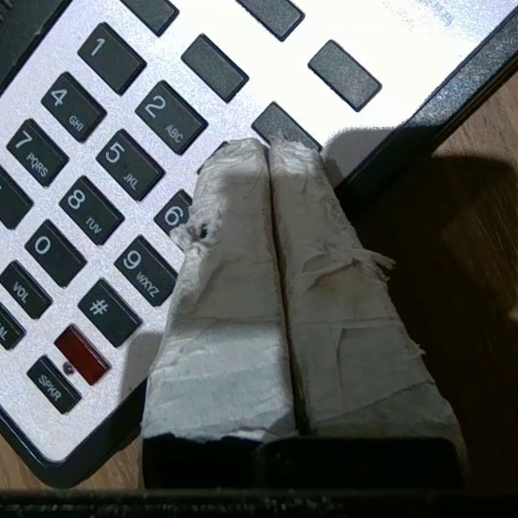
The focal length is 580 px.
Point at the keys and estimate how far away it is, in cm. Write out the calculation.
Pixel: (108, 159)
Edge pixels: (107, 143), (152, 188)
Size in the image = sqrt((152 - 107)^2 + (188 - 143)^2) = 64 px
Physical size: about 1.5 cm
Depth = focal length * physical size / size in the image = 580 * 1.5 / 64 = 13.6 cm
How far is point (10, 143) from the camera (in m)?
0.149
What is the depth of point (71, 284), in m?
0.149
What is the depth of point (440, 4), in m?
0.118
